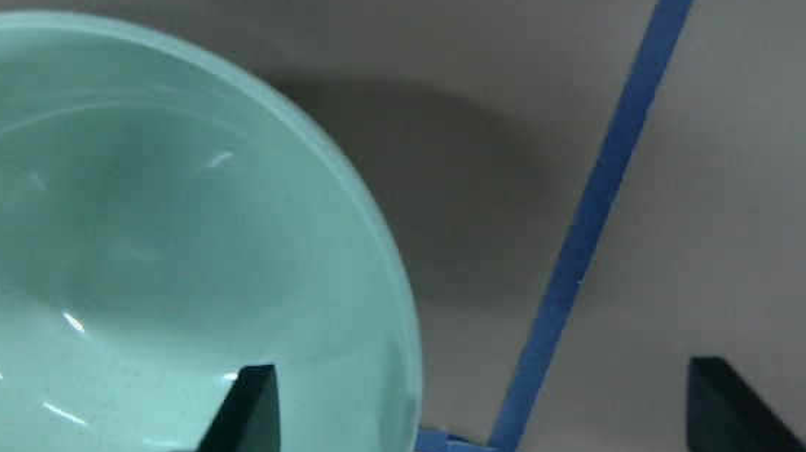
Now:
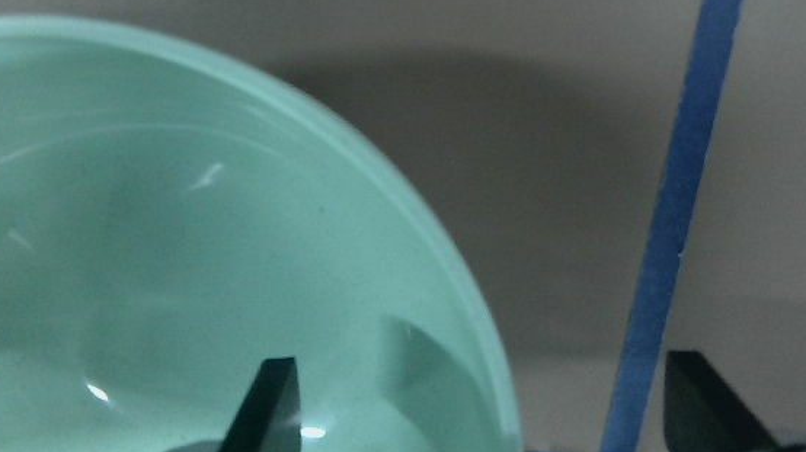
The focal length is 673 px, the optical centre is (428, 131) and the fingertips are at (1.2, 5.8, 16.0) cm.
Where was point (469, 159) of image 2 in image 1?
[419, 175]
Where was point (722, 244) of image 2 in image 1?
[618, 273]
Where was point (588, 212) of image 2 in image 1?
[510, 234]
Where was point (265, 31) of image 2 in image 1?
[268, 38]
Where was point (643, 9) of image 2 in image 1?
[582, 67]
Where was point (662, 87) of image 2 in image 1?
[587, 137]
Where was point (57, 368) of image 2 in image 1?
[39, 297]
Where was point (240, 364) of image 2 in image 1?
[196, 316]
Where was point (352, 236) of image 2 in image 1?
[309, 224]
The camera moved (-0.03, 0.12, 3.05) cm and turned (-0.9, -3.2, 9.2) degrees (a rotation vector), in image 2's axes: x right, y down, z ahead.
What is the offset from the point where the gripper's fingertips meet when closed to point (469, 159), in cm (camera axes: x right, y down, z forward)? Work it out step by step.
Same point in image 1: (419, 175)
Lens distortion: small
With the camera's turn undone = (419, 175) rotated by (0.9, 3.2, -9.2) degrees = (463, 162)
Shift in x = 463 − 469 = -6 px, too small to triangulate
Estimated depth ≈ 17.2 cm
Right of the camera = (x − centre x) × depth ÷ focal length = (469 − 428) × 17.2 ÷ 673 = 1.0 cm
Down from the camera = (y − centre y) × depth ÷ focal length = (159 − 131) × 17.2 ÷ 673 = 0.7 cm
Offset = (right, down, depth) − fingertips = (1.0, 0.7, 17.2) − (1.2, 5.8, 16.0) = (-0.2, -5.1, 1.2) cm
Is that point where the fingertips would close? no
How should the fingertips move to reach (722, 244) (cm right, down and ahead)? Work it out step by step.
Same point in image 1: (618, 273)
Lens distortion: small
With the camera's turn undone = (618, 273) rotated by (0.9, 3.2, -9.2) degrees = (678, 229)
Shift in x = 678 − 722 = -44 px
Pixels from centre = 678 − 428 = 250 px
Depth = (focal length × move right − pixels from centre × move ahead) ÷ shift = (673 × (-0.03) − 250 × 3.05) ÷ (-44) = (-20.19 − 762.5) ÷ (-44) = -782.69 ÷ (-44) = 17.8 cm
Right of the camera = (x − centre x) × depth ÷ focal length = (722 − 428) × 17.8 ÷ 673 = 7.8 cm
Down from the camera = (y − centre y) × depth ÷ focal length = (244 − 131) × 17.8 ÷ 673 = 3.0 cm
Offset = (right, down, depth) − fingertips = (7.8, 3.0, 17.8) − (1.2, 5.8, 16.0) = (6.6, -2.8, 1.8) cm
Is that point where the fingertips would close? no
